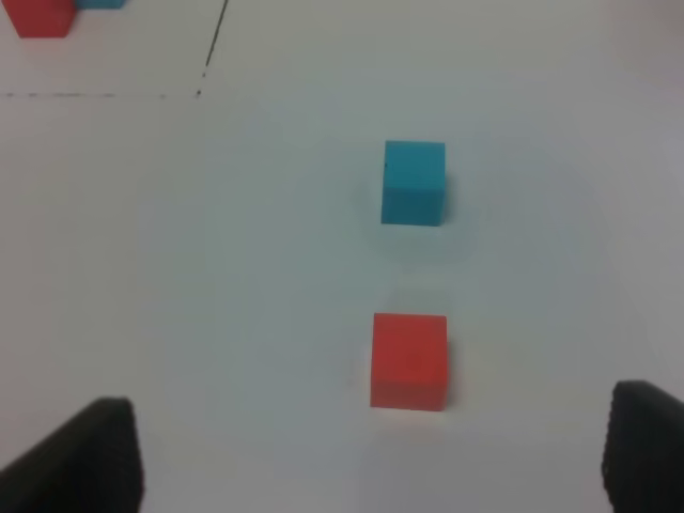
Determine whether the gripper is lined up with the cyan cube @ (414, 181) to a tolerance of 1.8 inches. Answer: no
How big is the gap between the gripper tips and the red matte cube @ (409, 368)? Answer: 8.9 inches
Along the approach direction, how far is the cyan cube @ (414, 181) past the fingertips? Answer: 11.8 inches
